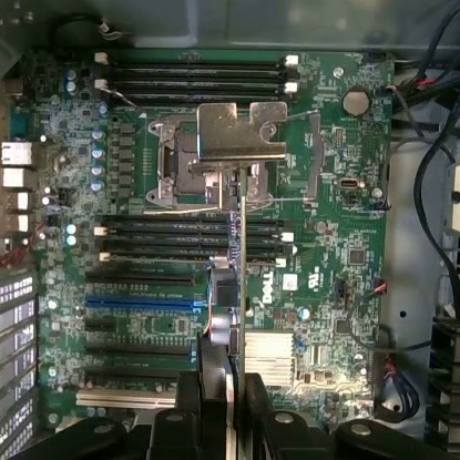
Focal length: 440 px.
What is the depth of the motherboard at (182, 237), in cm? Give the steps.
Real size ≈ 28.8 cm
Endpoints: (29, 238), (384, 237)
Size in pixels = √((384 - 29)² + (238 - 237)²) = 355 px
Distance = focal length · real size / size in pixels = 440 · 28.8 / 355 = 35.7 cm
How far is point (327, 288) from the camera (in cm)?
35.4
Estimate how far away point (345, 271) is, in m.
0.352
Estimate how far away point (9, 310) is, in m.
0.317
